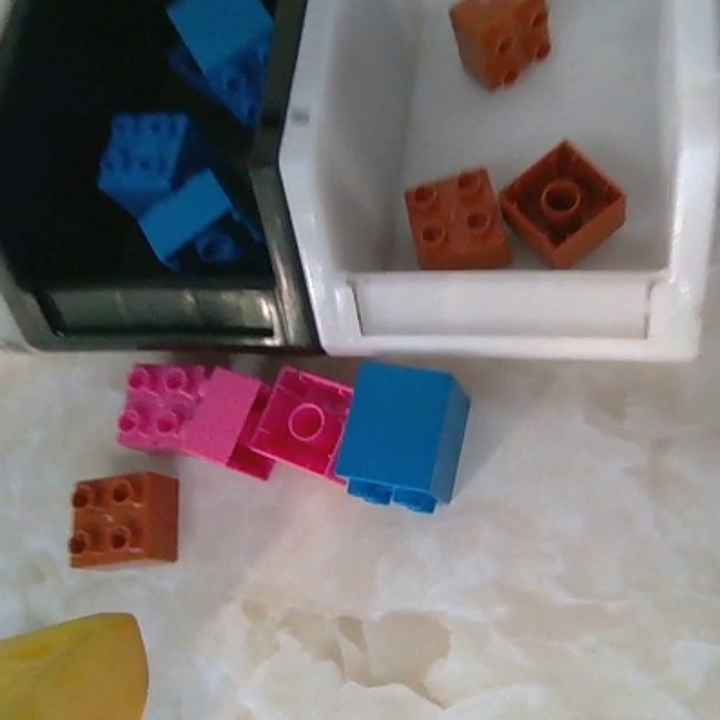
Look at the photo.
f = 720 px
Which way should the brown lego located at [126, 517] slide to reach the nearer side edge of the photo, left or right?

left

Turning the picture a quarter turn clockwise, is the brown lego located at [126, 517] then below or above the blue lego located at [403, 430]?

above

